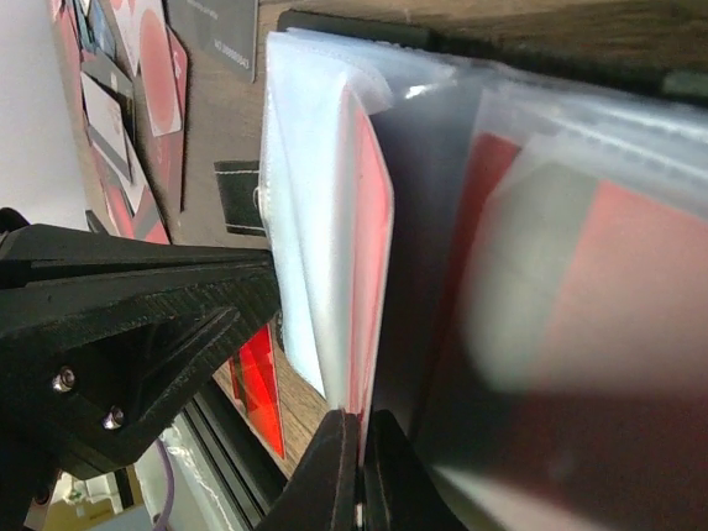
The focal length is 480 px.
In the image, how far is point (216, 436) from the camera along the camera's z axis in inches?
11.57

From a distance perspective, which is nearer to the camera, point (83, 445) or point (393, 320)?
point (393, 320)

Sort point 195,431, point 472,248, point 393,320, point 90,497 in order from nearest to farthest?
1. point 472,248
2. point 393,320
3. point 195,431
4. point 90,497

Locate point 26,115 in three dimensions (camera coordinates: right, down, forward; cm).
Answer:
(-40.5, -18.6, 58.6)

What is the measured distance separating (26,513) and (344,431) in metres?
0.109

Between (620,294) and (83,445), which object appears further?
(83,445)

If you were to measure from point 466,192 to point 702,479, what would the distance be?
5.3 centimetres

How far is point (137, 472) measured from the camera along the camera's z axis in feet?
2.655

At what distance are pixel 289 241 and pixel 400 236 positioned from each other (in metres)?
0.037

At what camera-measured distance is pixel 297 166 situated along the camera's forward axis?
111mm

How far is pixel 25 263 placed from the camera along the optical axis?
13.3cm

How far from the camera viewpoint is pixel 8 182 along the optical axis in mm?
600

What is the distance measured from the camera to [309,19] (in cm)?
11.4

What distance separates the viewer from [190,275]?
13.2cm

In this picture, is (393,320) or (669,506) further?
(393,320)

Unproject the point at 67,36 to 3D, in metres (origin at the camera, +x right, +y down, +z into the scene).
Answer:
(-0.236, -0.189, 0.390)

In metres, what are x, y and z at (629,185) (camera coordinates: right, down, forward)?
(0.036, -0.010, 0.063)

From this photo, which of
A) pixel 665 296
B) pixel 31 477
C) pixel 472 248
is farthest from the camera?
pixel 31 477

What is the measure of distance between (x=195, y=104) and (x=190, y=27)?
2.8 centimetres

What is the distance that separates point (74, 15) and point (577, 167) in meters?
0.402

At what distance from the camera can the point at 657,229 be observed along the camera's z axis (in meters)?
0.061

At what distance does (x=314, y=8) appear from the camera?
11.2 cm

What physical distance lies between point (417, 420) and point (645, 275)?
0.066 metres
